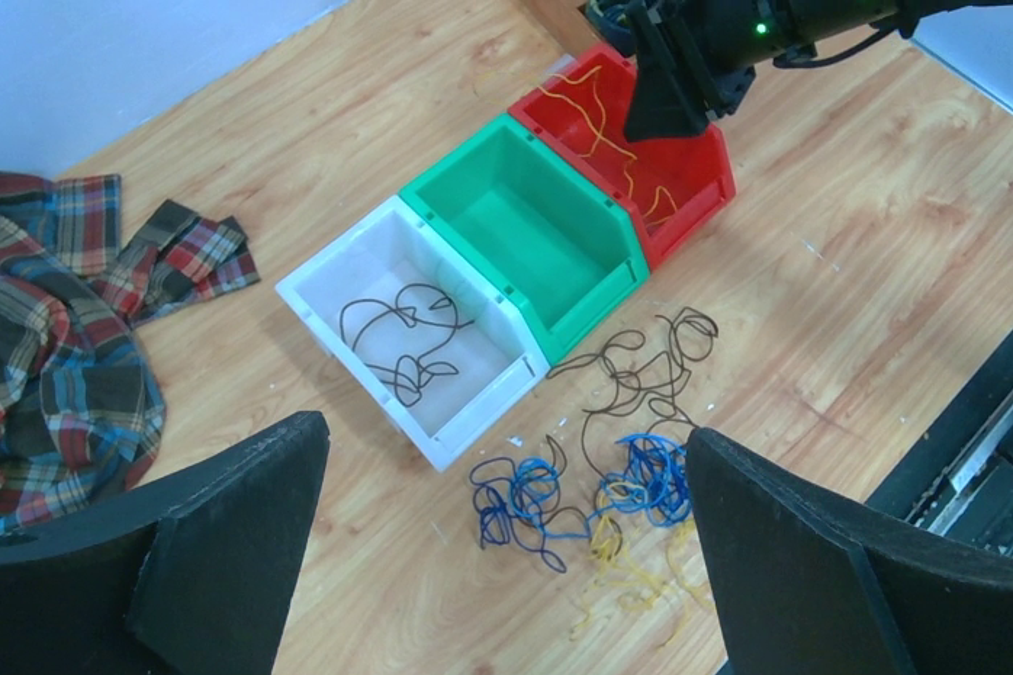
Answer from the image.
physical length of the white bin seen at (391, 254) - 7.2 inches.
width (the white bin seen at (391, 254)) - 4.7 inches.
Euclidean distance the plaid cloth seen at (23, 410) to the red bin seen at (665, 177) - 22.6 inches.
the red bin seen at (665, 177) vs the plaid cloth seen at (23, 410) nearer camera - The plaid cloth.
